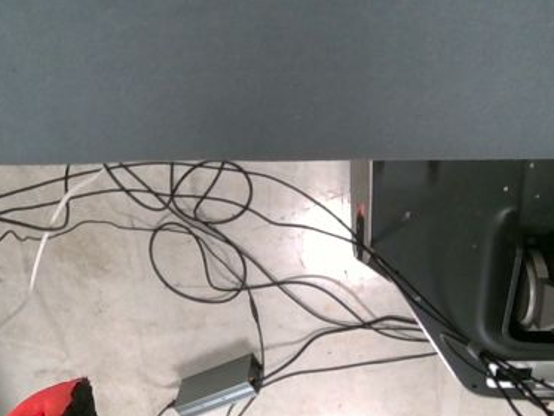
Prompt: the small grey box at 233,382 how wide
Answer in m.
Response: It's about 0.096 meters across.

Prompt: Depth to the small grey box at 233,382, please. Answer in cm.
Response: Close to 139.9 centimeters.

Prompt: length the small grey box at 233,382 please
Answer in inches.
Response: That's around 9.0 inches.

